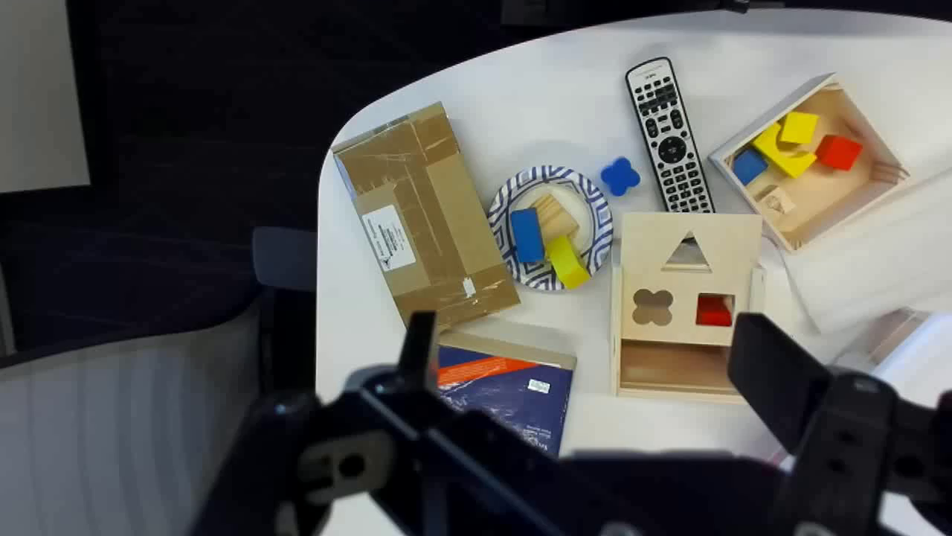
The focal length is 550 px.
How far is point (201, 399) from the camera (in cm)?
80.4
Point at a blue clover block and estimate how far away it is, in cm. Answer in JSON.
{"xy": [621, 176], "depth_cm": 60.7}
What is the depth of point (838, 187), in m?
0.603
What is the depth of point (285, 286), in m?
0.875
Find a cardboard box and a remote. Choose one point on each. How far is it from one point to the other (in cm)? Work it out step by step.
Cardboard box: at (438, 223), depth ~ 64.0 cm
Remote: at (671, 149), depth ~ 60.0 cm
Difference across the image ~ 27.1 cm
Depth difference = 64.0 - 60.0 = 4.0 cm
Straight-line distance = sqrt(difference across the image**2 + depth difference**2) = sqrt(27.1**2 + 4.0**2) = 27.4 cm
